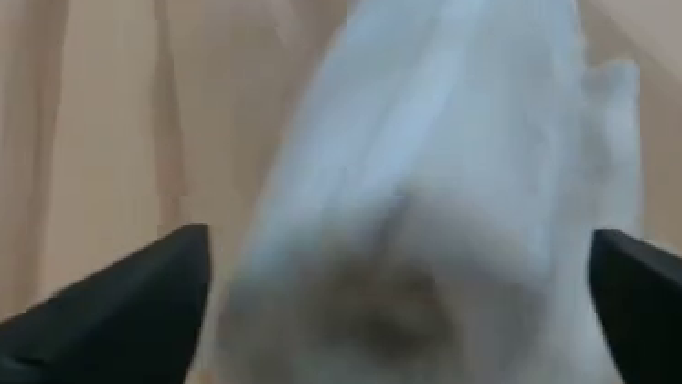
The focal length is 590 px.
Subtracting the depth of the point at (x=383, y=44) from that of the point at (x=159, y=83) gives 11 cm.
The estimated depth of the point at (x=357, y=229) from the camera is 10 cm.
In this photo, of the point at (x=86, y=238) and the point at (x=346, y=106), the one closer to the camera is the point at (x=346, y=106).
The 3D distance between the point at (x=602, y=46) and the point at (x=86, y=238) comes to 21 cm.
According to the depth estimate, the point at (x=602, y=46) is 24 cm from the camera.
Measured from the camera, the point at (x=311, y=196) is 11 cm away.
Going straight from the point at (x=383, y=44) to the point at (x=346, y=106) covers 2 cm.
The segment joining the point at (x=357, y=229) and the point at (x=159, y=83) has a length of 17 cm.
